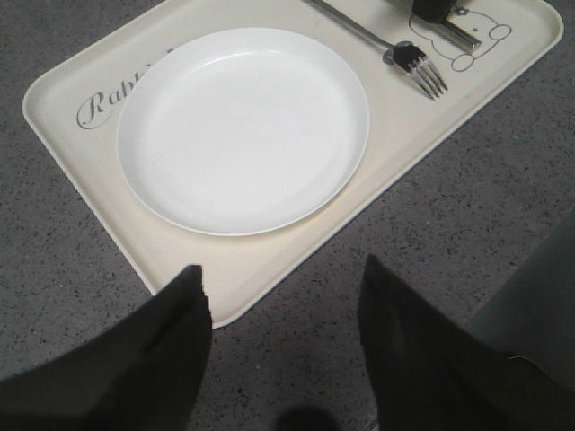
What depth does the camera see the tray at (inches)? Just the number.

14.5

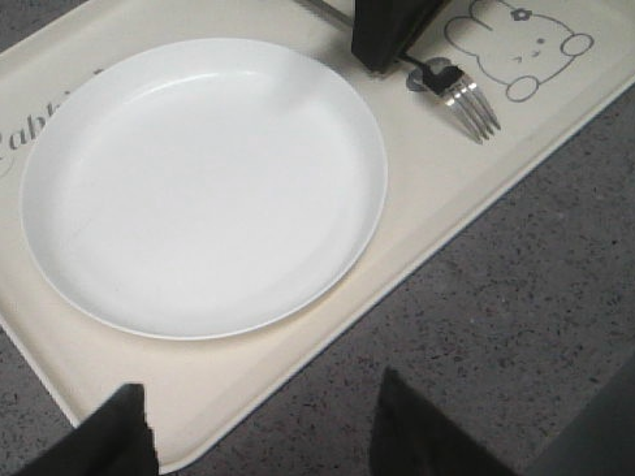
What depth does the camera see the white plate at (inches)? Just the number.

13.4

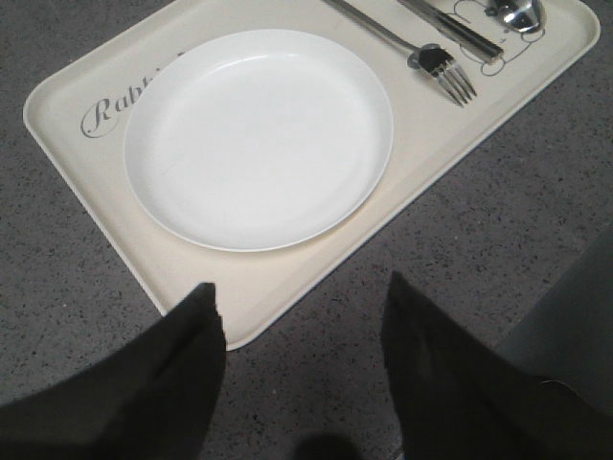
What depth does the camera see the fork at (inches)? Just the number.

13.6

